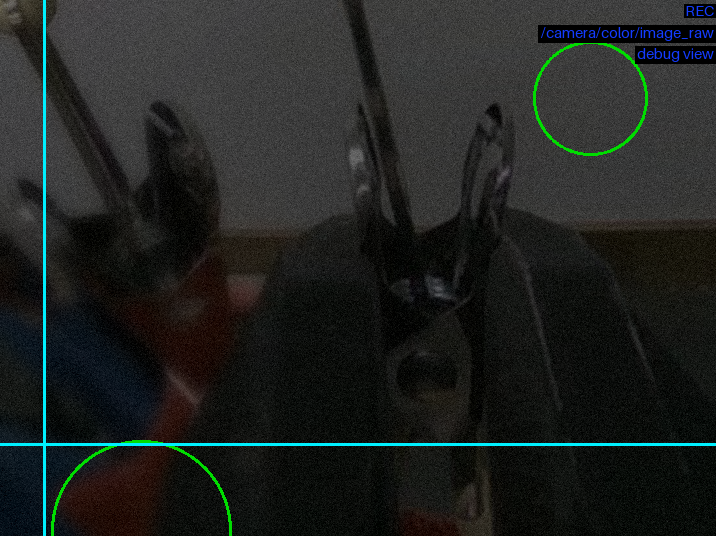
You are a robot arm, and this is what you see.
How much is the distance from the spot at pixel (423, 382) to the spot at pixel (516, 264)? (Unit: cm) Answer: 1.9 cm
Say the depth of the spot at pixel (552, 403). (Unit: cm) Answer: 7.2 cm
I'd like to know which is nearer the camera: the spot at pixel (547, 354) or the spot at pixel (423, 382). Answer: The spot at pixel (547, 354)
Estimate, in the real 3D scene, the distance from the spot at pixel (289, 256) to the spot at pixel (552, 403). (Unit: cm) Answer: 2.7 cm
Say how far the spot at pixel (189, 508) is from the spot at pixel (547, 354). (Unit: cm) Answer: 2.8 cm
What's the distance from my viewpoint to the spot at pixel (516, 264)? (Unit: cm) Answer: 8.6 cm
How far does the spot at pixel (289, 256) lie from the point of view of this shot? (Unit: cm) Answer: 8.7 cm
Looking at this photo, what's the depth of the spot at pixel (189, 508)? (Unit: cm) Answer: 6.7 cm
